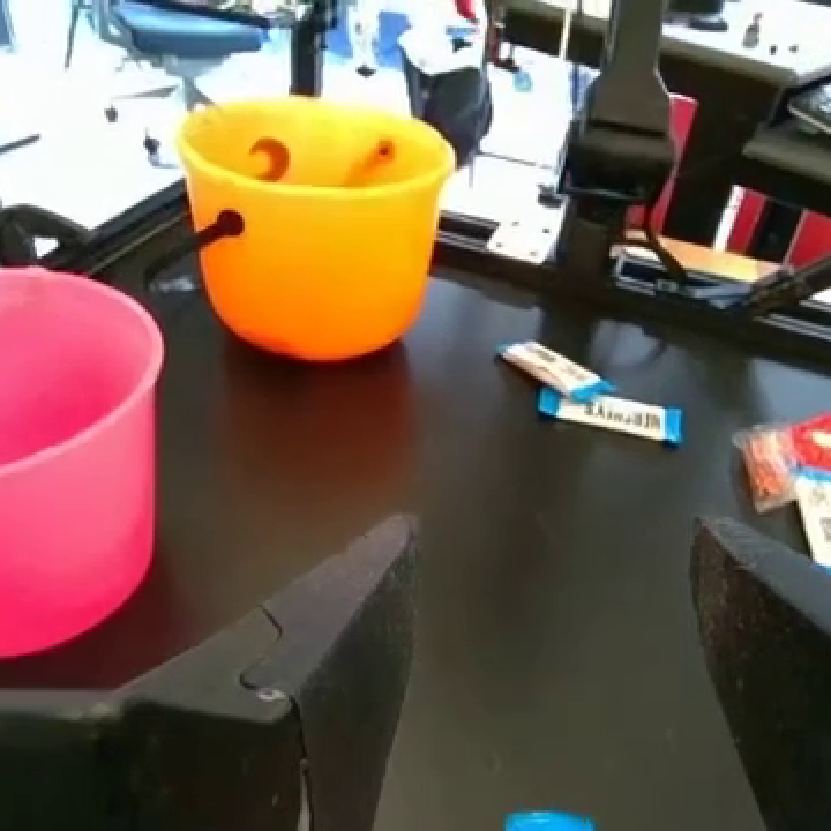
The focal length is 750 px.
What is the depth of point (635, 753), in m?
0.321
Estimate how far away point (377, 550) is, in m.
0.092
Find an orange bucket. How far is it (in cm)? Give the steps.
Position in the image: (289, 245)
Edges: (192, 207), (431, 251)
Span in the image = √((431 − 192)² + (251 − 207)²) = 243 px
Actual span ≈ 14.7 cm
Depth = focal length × actual span / span in the image = 750 × 14.7 / 243 = 45.4 cm
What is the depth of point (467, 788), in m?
0.300
